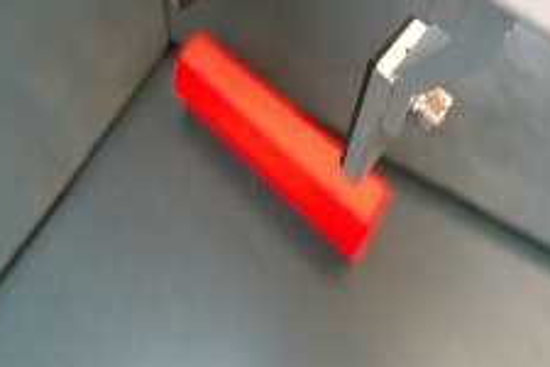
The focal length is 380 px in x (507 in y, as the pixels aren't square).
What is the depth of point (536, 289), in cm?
21.9
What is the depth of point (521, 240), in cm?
23.2
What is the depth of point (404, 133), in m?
0.25
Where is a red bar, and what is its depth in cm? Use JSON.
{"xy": [299, 160], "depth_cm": 22.3}
